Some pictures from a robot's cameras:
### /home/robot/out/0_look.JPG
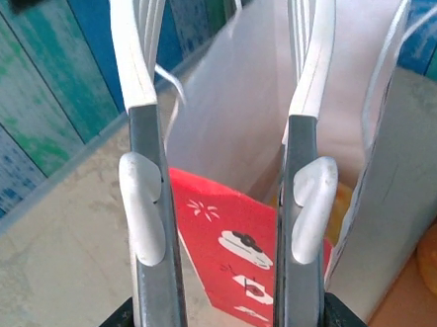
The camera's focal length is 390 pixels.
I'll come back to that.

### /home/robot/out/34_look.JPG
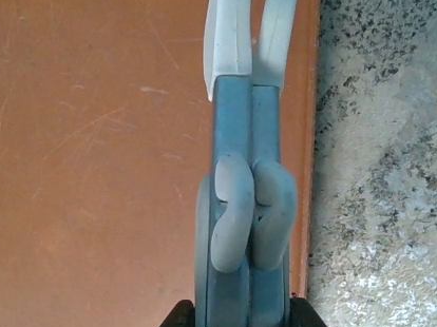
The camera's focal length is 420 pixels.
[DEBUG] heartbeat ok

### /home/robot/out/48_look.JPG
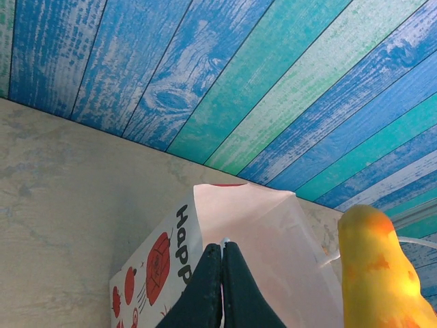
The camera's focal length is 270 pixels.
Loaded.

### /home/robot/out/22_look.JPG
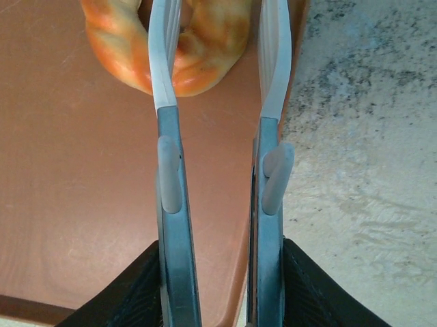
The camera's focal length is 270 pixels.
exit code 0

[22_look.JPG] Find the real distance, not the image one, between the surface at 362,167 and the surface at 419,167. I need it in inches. roughly 1.6 in
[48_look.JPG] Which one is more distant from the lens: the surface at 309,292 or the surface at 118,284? The surface at 118,284.
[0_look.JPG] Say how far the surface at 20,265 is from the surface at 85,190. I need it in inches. Close to 5.0 in.
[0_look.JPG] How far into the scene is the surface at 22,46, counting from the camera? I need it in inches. Estimated at 19.4 in.
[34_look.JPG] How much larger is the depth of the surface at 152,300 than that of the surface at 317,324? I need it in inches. The surface at 152,300 is farther by 5.3 in.
